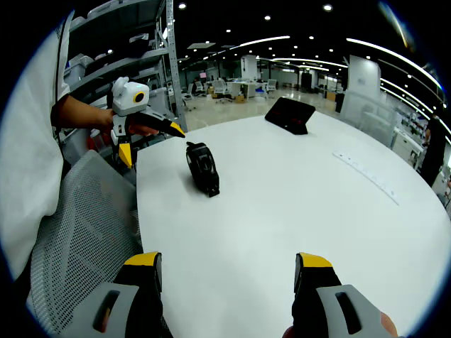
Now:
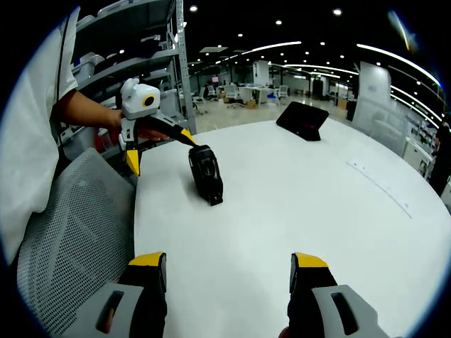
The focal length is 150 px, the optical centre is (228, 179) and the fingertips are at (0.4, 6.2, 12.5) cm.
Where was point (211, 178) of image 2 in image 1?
[208, 172]
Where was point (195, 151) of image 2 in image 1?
[192, 149]
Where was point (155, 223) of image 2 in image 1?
[155, 219]
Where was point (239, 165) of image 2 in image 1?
[233, 160]
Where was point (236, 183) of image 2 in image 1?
[231, 178]
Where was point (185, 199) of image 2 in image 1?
[184, 193]
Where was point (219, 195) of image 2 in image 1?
[216, 187]
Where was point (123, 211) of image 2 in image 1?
[126, 209]
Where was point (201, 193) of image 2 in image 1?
[199, 186]
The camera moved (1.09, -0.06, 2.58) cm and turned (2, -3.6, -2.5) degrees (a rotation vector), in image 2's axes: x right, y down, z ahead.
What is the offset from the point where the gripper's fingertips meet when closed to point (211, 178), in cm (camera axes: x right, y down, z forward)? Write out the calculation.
Match in image 1: (208, 172)
Lens distortion: small
With the camera's turn undone = (208, 172) rotated by (-2, 3.6, 2.5) degrees = (218, 177)
Disparity in x = 218 - 211 = 7 px, too small to triangulate
Estimated depth ≈ 26.1 cm
Right of the camera ≈ -3.1 cm
Down from the camera ≈ -0.1 cm
From the fingertips = (right, down, depth) - fingertips = (-3.1, -0.1, 26.1) - (0.4, 6.2, 12.5) = (-3.5, -6.3, 13.6) cm
Between the fingers? no
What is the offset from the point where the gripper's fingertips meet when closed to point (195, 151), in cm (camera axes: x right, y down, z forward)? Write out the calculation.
Match in image 1: (192, 149)
Lens distortion: small
With the camera's turn undone = (192, 149) rotated by (-2, 3.6, 2.5) degrees = (203, 153)
Disparity in x = 203 - 195 = 8 px, too small to triangulate
Estimated depth ≈ 26.5 cm
Right of the camera ≈ -6.0 cm
Down from the camera ≈ -5.0 cm
From the fingertips = (right, down, depth) - fingertips = (-6.0, -5.0, 26.5) - (0.4, 6.2, 12.5) = (-6.4, -11.2, 14.0) cm
Between the fingers? no
